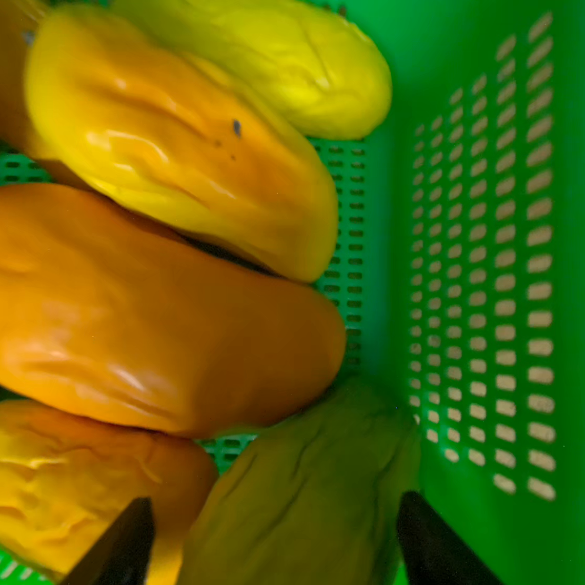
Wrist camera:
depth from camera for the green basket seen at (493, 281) Roughly 11.4 cm.
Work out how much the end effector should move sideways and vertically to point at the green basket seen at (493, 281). Adjust 7.2 cm right and 4.5 cm up.
